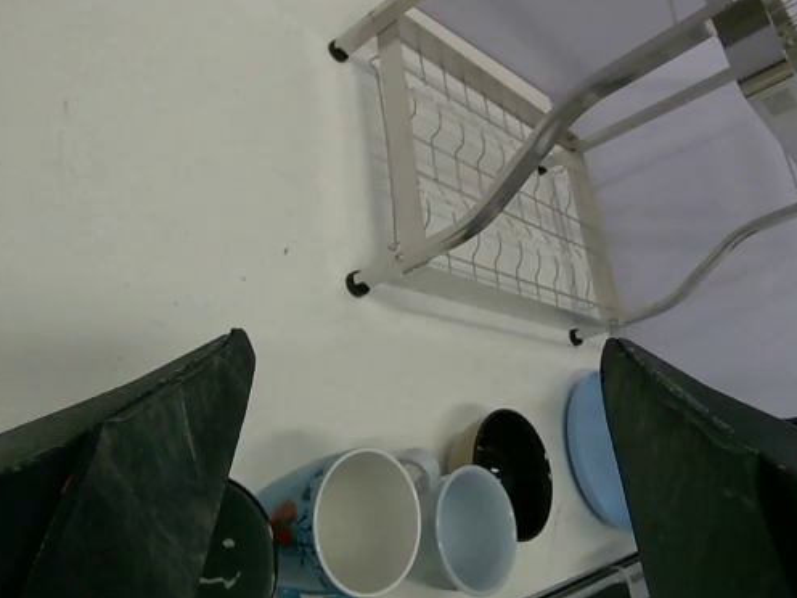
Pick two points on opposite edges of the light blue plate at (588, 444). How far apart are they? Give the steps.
Real size ≈ 16.0 cm
Opposite edges: (577, 384), (607, 522)
Size in the image = √((607 − 577)² + (522 − 384)²) = 141 px
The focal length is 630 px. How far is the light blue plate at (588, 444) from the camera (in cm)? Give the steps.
Depth = focal length × real size / size in the image = 630 × 16.0 / 141 = 71.5 cm
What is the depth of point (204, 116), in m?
0.496
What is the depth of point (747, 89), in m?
0.387
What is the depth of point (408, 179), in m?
0.552
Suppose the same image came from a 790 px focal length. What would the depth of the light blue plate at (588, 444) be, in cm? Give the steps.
Depth = focal length × real size / size in the image = 790 × 16.0 / 141 = 89.6 cm
